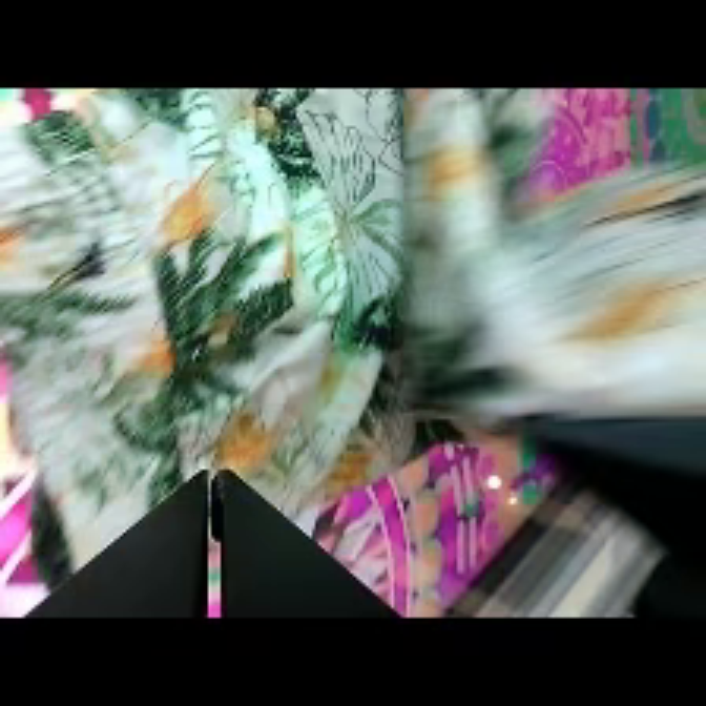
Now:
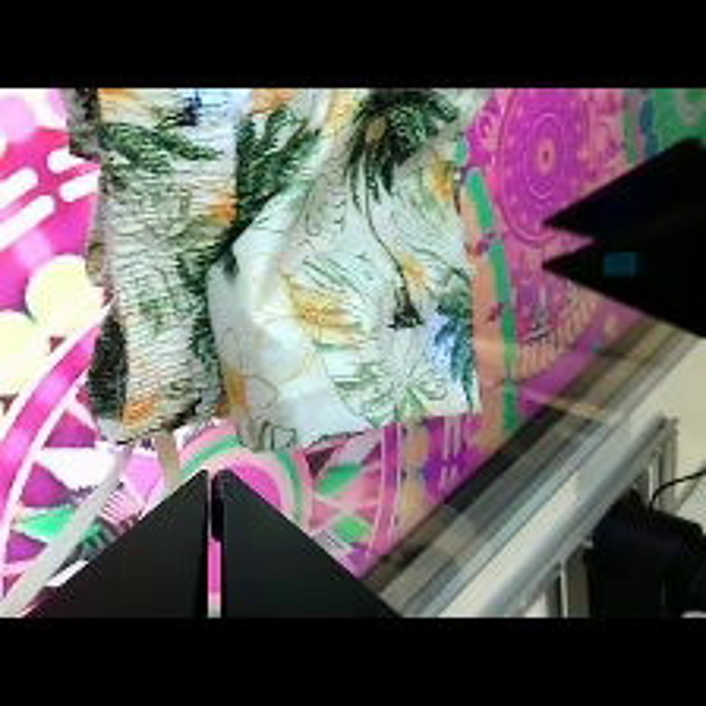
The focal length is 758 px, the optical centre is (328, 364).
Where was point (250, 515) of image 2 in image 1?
on the gripper
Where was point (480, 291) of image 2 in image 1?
hidden
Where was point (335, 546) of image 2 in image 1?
hidden
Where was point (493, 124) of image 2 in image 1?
hidden
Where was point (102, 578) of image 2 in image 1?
on the gripper
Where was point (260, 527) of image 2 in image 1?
on the gripper
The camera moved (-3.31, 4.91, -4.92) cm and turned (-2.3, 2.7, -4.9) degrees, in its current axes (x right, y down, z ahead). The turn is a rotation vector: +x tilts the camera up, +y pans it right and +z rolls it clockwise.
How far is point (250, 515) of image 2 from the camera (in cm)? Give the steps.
In image 1: it moves with the camera, so can't triangulate
Depth by eye ≈ 13.5 cm
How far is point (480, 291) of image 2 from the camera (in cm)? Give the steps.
In image 1: hidden, so can't triangulate
Depth by eye ≈ 58.5 cm
